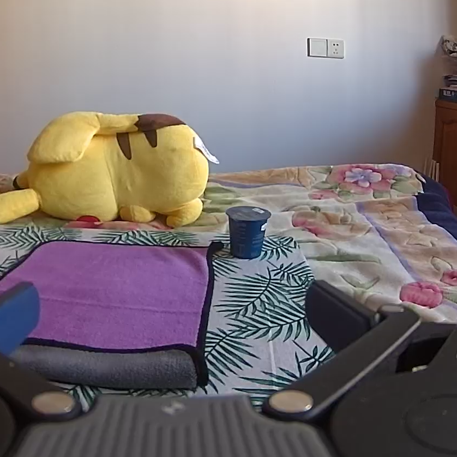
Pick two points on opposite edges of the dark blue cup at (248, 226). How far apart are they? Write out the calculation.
Real size ~ 7.9 cm
Edge pixels: (248, 206), (248, 258)
Size in the image = 258 - 206 = 52 px
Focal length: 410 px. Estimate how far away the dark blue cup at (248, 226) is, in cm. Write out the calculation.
Depth = focal length * real size / size in the image = 410 * 7.9 / 52 = 62.3 cm
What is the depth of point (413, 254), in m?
0.609
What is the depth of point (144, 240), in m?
0.664
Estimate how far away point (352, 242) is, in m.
0.671
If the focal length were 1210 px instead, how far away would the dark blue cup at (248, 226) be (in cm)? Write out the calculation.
Depth = focal length * real size / size in the image = 1210 * 7.9 / 52 = 183.8 cm
